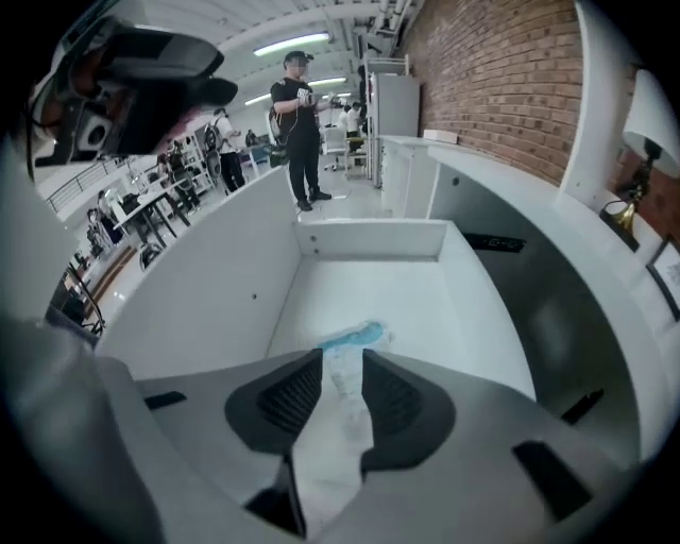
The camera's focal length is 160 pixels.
1. depth from camera for the point at <199, 242>
Give it in mm.
approx. 112 millimetres
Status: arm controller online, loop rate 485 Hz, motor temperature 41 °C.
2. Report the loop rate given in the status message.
The loop rate is 485 Hz.
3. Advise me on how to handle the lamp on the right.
Hold it by the base, not the shade.
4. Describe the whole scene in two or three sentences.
A wide fisheye view looks past a gripper into an open white drawer, where a pale item with a blue part sits between or just beyond the fingertips. A person in dark clothes and a cap stands behind the drawer, with other people and tables further back in the room. A brick wall and a lamp with a white shade are on the right.
5. From the camera's viewpoint, is the point at <264, 269> closer in than the open drawer near <211, 286>?
no
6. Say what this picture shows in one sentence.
A gripper with black, ridged fingertips holds a whitish, crumpled-looking item over an open white drawer in a large, bright room.
7. Order the point at <247, 371> and the point at <335, 192> by distance to the camera: which is closest?
the point at <247, 371>
